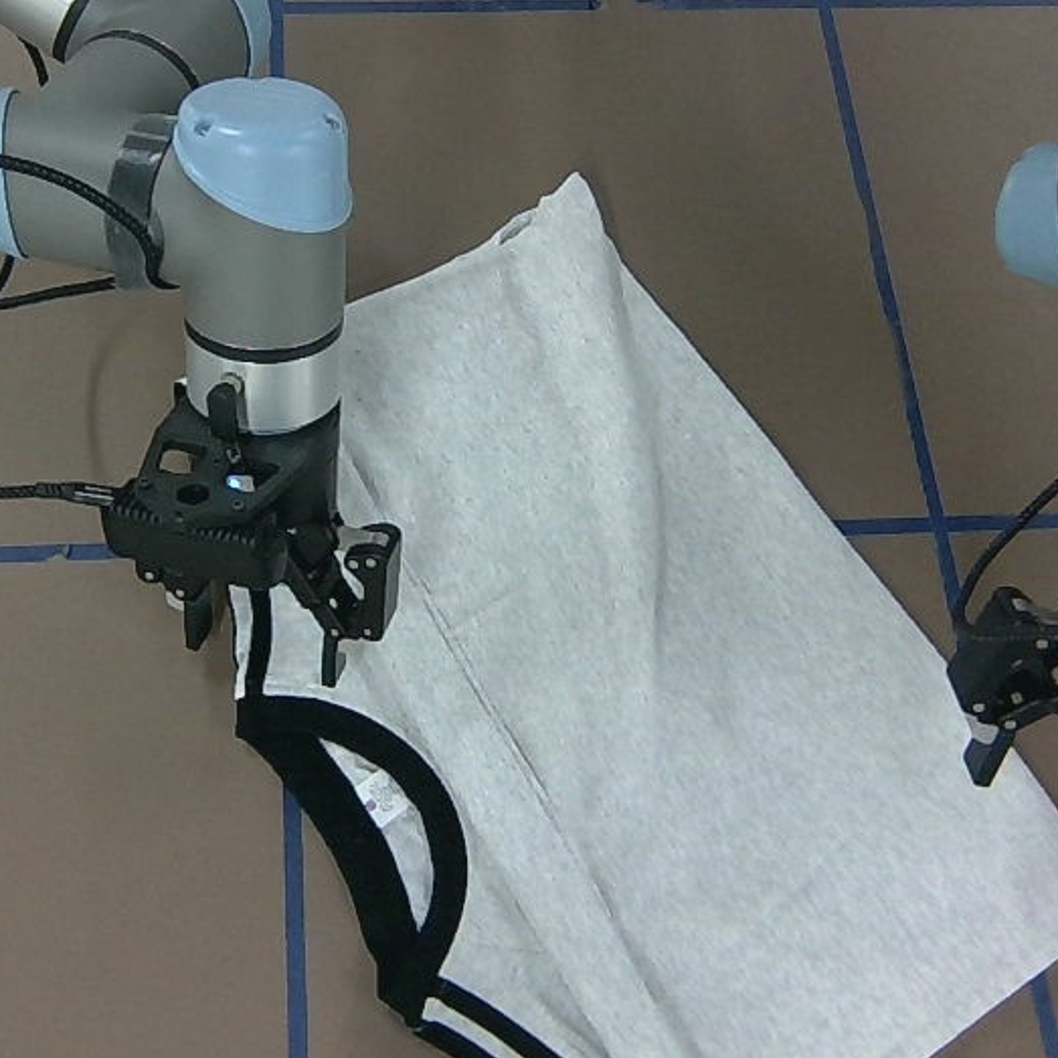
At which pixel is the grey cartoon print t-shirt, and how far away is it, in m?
(688, 810), 0.770 m
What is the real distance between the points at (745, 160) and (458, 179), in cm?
20.1
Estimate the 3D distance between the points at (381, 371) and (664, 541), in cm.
20.1
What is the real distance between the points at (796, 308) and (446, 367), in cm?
23.9
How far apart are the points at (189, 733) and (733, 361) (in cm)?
40.8
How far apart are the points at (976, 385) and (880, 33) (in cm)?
28.1
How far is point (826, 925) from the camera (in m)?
0.750
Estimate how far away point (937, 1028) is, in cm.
72.1
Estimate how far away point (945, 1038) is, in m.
0.722
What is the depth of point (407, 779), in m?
0.777
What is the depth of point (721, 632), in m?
0.816
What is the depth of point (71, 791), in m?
0.773
